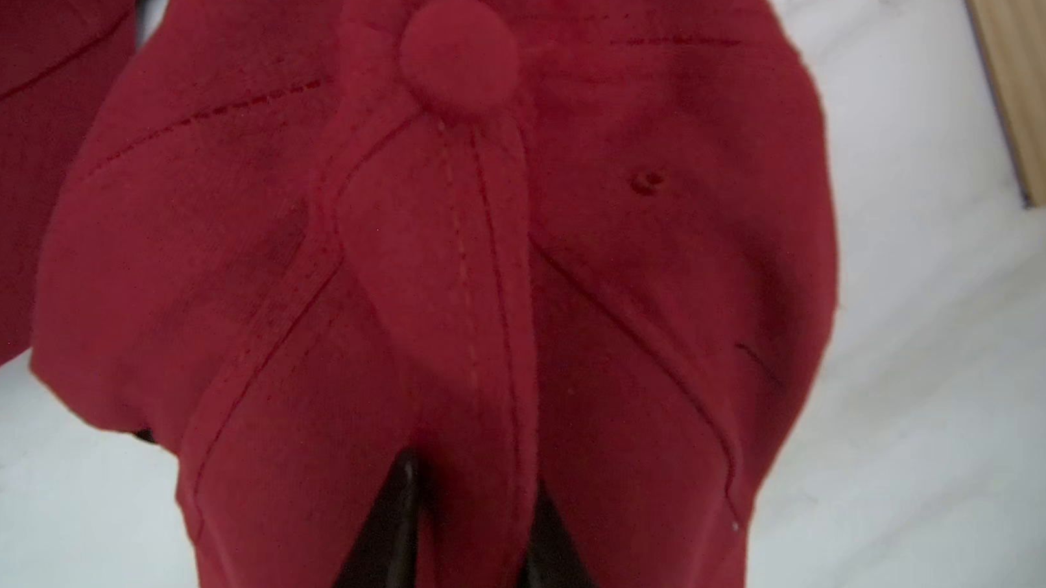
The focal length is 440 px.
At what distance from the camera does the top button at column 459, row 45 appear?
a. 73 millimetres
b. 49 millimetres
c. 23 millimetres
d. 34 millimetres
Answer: a
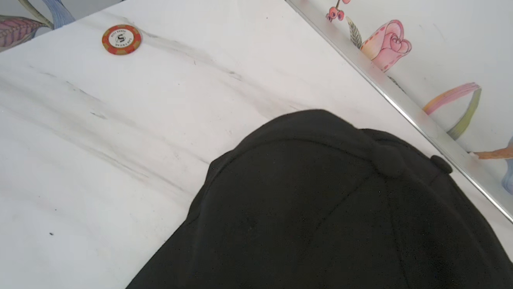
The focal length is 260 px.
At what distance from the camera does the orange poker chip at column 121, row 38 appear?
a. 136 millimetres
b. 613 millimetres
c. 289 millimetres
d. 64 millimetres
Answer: c
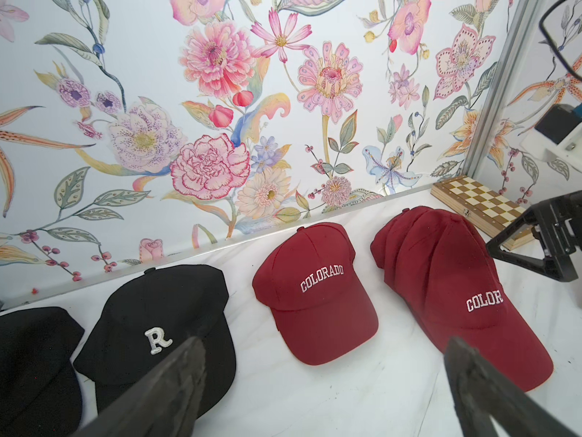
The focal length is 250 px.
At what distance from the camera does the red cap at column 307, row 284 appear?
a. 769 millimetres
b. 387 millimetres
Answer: b
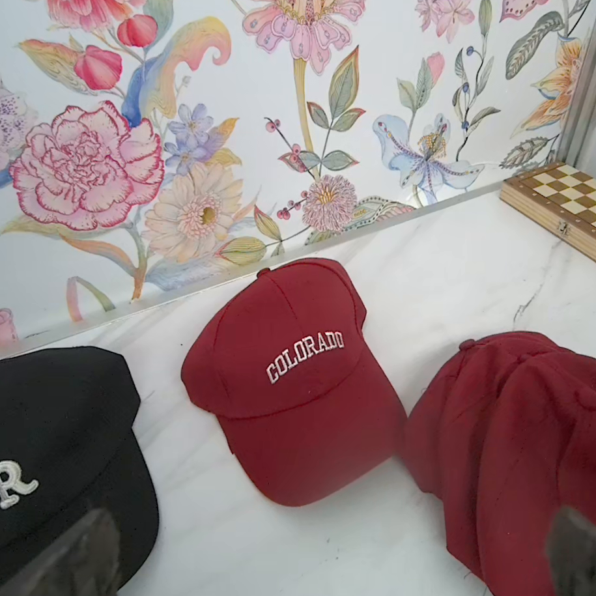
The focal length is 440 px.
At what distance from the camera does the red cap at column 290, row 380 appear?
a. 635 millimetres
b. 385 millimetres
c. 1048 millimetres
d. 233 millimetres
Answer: b
